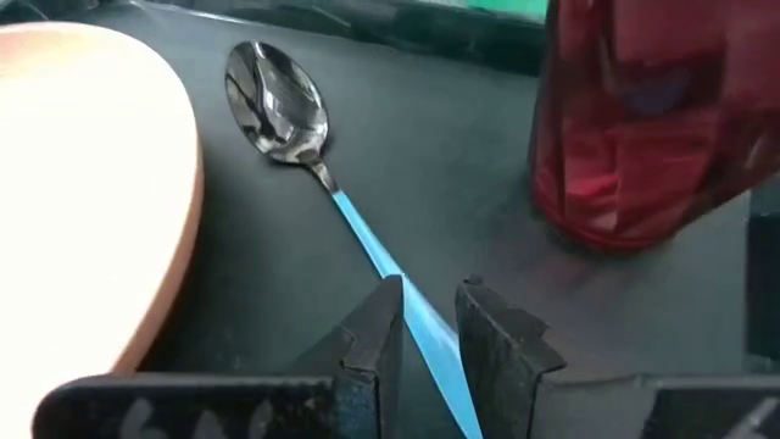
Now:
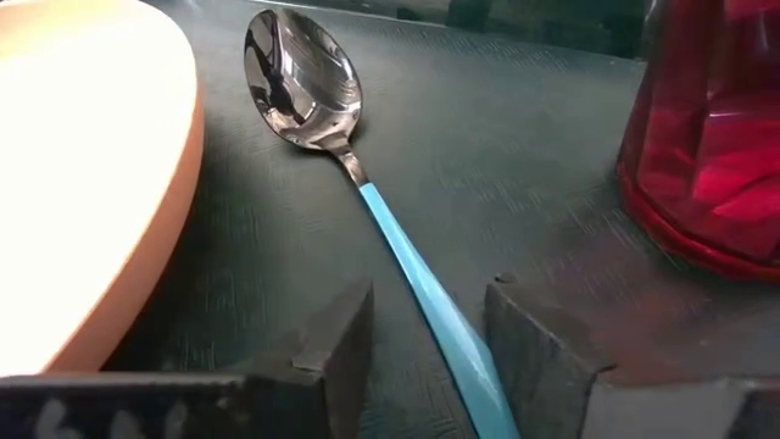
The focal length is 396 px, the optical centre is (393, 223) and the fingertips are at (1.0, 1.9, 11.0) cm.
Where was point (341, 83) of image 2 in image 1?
[312, 111]
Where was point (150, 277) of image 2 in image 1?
[177, 284]
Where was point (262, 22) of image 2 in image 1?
[245, 65]
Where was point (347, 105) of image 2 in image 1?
[317, 127]
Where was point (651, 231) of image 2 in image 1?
[549, 220]
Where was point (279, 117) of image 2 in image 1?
[265, 141]
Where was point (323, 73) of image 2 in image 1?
[299, 106]
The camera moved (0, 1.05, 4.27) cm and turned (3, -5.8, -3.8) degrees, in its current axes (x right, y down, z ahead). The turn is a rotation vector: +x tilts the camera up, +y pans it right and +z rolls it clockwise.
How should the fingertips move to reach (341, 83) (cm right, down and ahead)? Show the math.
Same point in image 1: (312, 111)
Lens distortion: small
Without the rotation = (312, 111) rotated by (-3, 5.8, 3.8) degrees = (361, 131)
Parallax in y = 131 - 83 = 48 px
Pixels from centre = 131 - 223 = -92 px
Depth = (focal length * move down - pixels from centre * move ahead) / parallax = (396 * 1.05 - (-92) * 4.27) / 48 = (415.8 - (-392.84)) / 48 = 808.64 / 48 = 16.8 cm
Right of the camera = (x - centre x) * depth / focal length = (341 - 393) * 16.8 / 396 = -2.2 cm
Down from the camera = (y - centre y) * depth / focal length = (83 - 223) * 16.8 / 396 = -5.9 cm
From the fingertips = (right, down, depth) - fingertips = (-2.2, -5.9, 16.8) - (1.0, 1.9, 11.0) = (-3.2, -7.8, 5.8) cm
Is that point where the fingertips would close? no
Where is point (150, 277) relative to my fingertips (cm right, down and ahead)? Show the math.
Same point in image 1: (177, 284)
Lens distortion: small
Without the rotation = (177, 284) rotated by (-3, 5.8, 3.8) degrees = (221, 289)
Parallax in x = 221 - 150 = 71 px
Pixels from centre = 221 - 393 = -172 px
Depth = (focal length * move right - pixels from centre * move ahead) / parallax = (396 * 0 - (-172) * 4.27) / 71 = (0 - (-734.44)) / 71 = 734.44 / 71 = 10.3 cm
Right of the camera = (x - centre x) * depth / focal length = (150 - 393) * 10.3 / 396 = -6.3 cm
Down from the camera = (y - centre y) * depth / focal length = (277 - 223) * 10.3 / 396 = 1.4 cm
From the fingertips = (right, down, depth) - fingertips = (-6.3, 1.4, 10.3) - (1.0, 1.9, 11.0) = (-7.3, -0.5, -0.7) cm
Is that point where the fingertips would close? no
